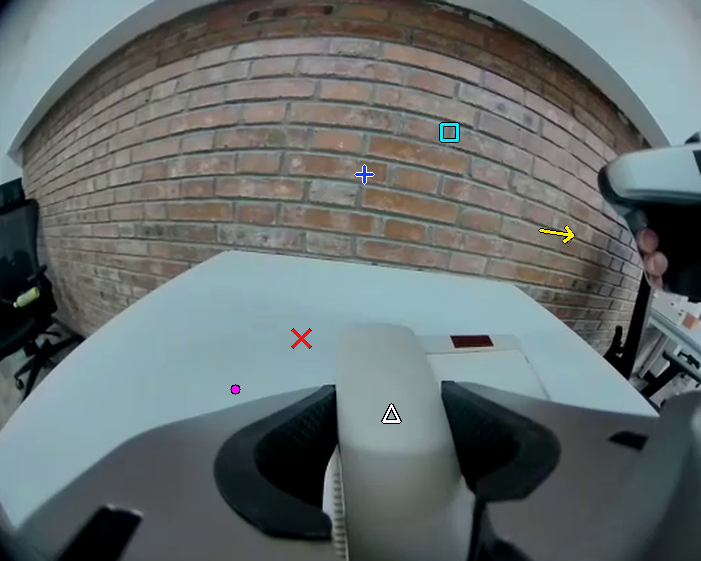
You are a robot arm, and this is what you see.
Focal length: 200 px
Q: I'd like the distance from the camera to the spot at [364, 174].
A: 16.8 inches
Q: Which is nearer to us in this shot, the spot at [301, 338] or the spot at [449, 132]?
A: the spot at [301, 338]
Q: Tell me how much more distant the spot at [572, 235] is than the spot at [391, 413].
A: 13.0 inches
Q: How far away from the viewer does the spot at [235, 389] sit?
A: 7.1 inches
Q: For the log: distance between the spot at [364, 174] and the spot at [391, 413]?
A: 18.0 inches
